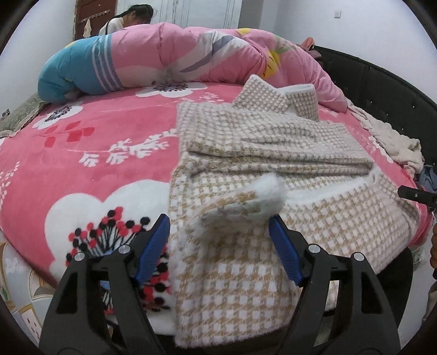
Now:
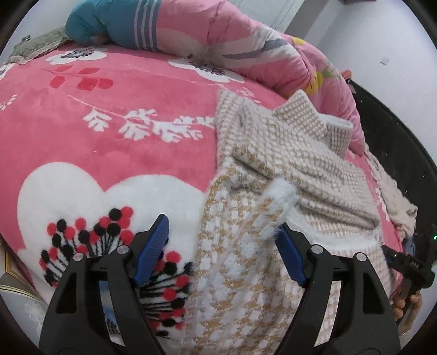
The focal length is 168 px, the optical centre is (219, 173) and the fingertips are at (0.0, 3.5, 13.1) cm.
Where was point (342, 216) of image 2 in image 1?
[316, 168]
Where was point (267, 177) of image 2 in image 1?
[219, 156]
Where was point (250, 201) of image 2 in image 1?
[209, 179]
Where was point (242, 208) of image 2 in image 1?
[203, 185]
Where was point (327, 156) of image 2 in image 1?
[288, 122]
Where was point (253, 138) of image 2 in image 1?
[200, 131]
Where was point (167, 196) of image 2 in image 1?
[146, 192]
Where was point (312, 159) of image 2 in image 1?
[269, 129]
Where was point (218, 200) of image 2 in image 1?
[178, 183]
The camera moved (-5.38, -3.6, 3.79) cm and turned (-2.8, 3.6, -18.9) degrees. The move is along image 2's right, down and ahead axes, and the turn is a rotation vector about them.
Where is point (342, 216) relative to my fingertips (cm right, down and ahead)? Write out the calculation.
In image 1: (316, 168)
Lens distortion: too large to triangulate
Depth: about 19.4 cm
Right of the camera: about 18.1 cm
Down from the camera: about 6.3 cm
From the fingertips = (right, down, depth) - fingertips = (18.1, 6.3, 19.4) - (0.0, 3.5, 13.1) = (18.1, 2.8, 6.3) cm
Between the fingers? no
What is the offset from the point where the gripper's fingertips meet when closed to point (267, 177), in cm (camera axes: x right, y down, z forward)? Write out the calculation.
In image 1: (219, 156)
Lens distortion: small
With the camera's turn undone = (219, 156) rotated by (2.8, -3.6, 18.9) degrees = (215, 147)
Parallax in x = 215 - 267 = -52 px
Pixels from centre = 215 - 219 = -4 px
Depth = (focal length * move right - pixels from centre * move ahead) / parallax = (168 * (-5.38) - (-4) * 3.79) / (-52) = (-903.84 - (-15.16)) / (-52) = -888.68 / (-52) = 17.1 cm
Right of the camera = (x - centre x) * depth / focal length = (267 - 219) * 17.1 / 168 = 4.9 cm
Down from the camera = (y - centre y) * depth / focal length = (177 - 173) * 17.1 / 168 = 0.4 cm
From the fingertips = (right, down, depth) - fingertips = (4.9, 0.4, 17.1) - (0.0, 3.5, 13.1) = (4.9, -3.1, 4.0) cm
Between the fingers? no
